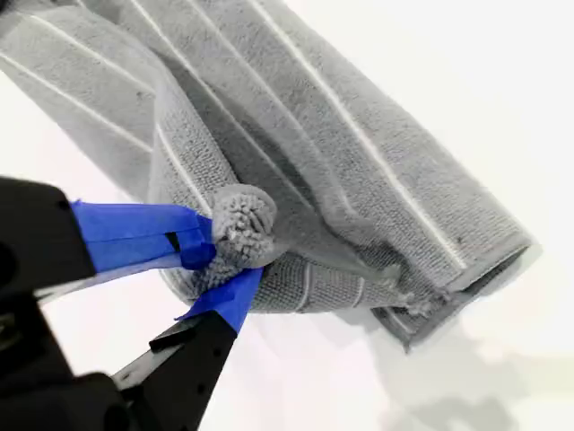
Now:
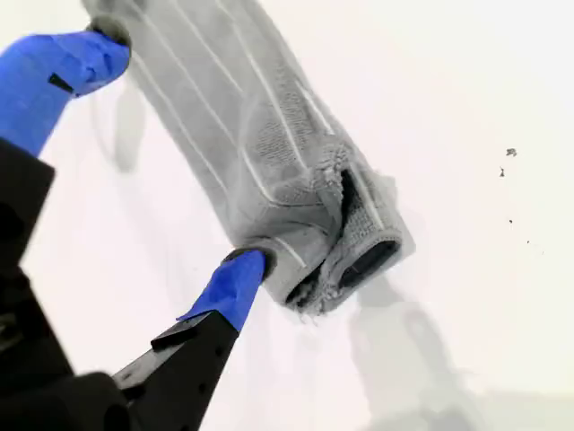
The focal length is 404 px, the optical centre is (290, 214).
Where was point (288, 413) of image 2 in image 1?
out of view
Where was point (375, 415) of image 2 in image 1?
out of view
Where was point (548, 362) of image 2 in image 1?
out of view
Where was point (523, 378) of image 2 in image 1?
out of view
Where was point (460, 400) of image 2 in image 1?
out of view
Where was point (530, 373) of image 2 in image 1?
out of view
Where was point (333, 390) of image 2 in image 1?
out of view
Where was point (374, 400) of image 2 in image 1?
out of view
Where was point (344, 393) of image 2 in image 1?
out of view
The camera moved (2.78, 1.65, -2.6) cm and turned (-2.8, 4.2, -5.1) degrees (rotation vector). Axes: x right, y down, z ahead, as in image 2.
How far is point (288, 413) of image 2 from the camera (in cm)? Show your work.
Match in image 1: out of view, so can't triangulate
Depth ≈ 21.8 cm
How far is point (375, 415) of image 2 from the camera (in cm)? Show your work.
Match in image 1: out of view, so can't triangulate
Depth ≈ 19.0 cm
